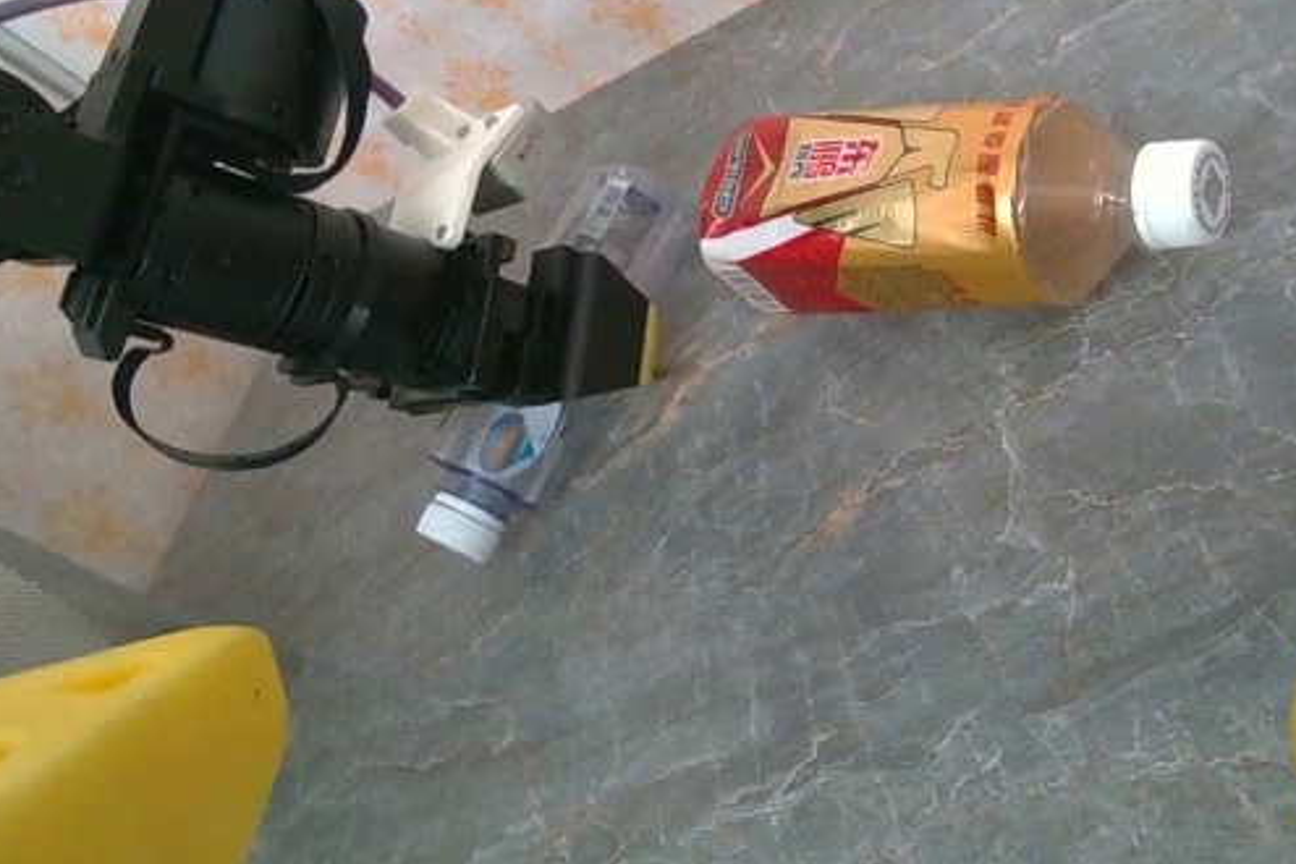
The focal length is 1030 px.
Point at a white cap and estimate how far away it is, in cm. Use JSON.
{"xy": [1179, 181], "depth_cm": 27.6}
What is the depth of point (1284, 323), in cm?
28.4
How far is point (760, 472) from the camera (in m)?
0.376
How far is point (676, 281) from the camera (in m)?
0.480
